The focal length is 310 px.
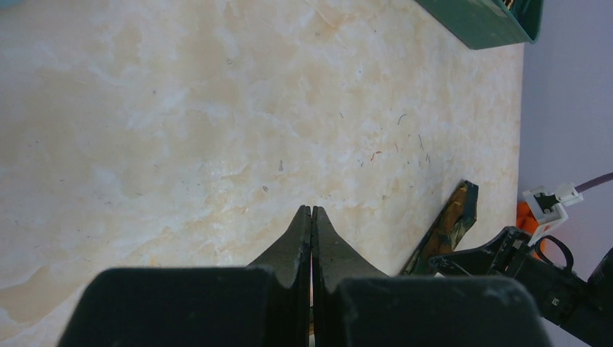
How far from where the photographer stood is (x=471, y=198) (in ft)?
1.683

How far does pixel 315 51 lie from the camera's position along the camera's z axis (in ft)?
0.992

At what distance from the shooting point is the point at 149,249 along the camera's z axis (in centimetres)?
22.2

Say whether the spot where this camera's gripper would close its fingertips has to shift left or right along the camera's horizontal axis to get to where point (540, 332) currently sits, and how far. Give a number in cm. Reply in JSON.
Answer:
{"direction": "right", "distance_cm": 2.2}

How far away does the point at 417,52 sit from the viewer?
15.97 inches

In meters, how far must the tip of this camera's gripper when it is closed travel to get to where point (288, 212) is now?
0.149

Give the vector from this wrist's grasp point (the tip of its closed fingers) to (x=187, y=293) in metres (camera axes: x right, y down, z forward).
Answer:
(-0.013, -0.007, -0.118)

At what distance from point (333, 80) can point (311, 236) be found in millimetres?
245

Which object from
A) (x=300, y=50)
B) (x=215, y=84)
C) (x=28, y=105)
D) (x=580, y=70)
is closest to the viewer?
(x=28, y=105)

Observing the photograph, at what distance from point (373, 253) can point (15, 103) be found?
1.129 feet

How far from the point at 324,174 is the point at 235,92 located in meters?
0.120

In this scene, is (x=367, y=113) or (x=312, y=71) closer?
(x=312, y=71)

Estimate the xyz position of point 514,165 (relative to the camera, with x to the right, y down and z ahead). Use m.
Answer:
(0.423, -0.016, 0.646)

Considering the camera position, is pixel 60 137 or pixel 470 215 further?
pixel 470 215

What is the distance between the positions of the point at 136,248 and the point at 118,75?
0.386ft

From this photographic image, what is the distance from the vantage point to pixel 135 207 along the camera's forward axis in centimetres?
21.5

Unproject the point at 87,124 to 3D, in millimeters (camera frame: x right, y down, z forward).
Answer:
(-141, -31, 195)

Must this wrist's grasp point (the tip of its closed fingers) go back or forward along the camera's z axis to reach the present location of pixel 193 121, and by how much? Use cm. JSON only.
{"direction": "forward", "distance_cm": 8.6}

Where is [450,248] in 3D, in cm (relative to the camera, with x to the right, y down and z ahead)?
(21.4, 11.5, 47.8)

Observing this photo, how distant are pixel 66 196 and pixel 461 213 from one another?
1.610 ft

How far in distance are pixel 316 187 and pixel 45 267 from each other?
0.214m

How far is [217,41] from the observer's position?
0.242 metres

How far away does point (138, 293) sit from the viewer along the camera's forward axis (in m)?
0.031

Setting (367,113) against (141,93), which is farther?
(367,113)

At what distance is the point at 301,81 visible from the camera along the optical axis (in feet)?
0.968

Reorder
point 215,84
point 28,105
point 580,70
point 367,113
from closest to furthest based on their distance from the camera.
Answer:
point 28,105 < point 215,84 < point 367,113 < point 580,70

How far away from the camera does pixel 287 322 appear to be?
0.168 ft
